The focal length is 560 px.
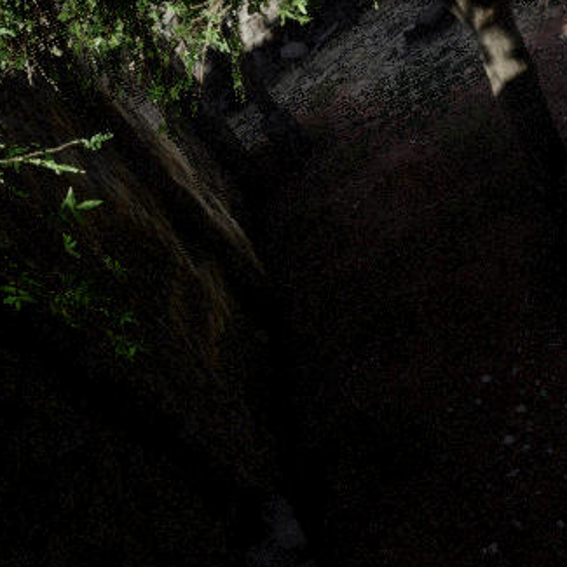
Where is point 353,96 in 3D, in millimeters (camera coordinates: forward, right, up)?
(15659, 1652, 4614)

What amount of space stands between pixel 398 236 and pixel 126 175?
498 centimetres

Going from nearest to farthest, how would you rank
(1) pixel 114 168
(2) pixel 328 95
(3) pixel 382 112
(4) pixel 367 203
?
(1) pixel 114 168 → (4) pixel 367 203 → (3) pixel 382 112 → (2) pixel 328 95

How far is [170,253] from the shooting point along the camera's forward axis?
26.2 feet

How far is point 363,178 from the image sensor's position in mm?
12628

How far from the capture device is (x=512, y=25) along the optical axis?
611 cm

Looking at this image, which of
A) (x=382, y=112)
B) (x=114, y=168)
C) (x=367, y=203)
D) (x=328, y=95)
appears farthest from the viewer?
(x=328, y=95)

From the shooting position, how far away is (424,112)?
13082mm

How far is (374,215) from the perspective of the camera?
11430 mm

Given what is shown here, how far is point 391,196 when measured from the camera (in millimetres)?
11546

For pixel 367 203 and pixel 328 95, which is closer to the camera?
pixel 367 203

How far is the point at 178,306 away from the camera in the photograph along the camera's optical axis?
741 centimetres

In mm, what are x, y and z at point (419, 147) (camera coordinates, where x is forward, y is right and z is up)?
(12252, 2620, 2602)

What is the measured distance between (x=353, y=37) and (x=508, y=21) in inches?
520

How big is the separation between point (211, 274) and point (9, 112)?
4.03 meters

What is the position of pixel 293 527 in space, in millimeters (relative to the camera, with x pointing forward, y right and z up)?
(6280, 128, -2880)

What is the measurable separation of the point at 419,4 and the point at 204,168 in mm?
8495

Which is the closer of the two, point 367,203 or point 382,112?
point 367,203

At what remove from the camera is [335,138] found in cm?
1456

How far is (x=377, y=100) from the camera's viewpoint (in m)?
14.7

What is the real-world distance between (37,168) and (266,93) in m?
9.32

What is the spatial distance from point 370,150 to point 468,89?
83.4 inches

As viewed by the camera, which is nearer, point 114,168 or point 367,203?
point 114,168
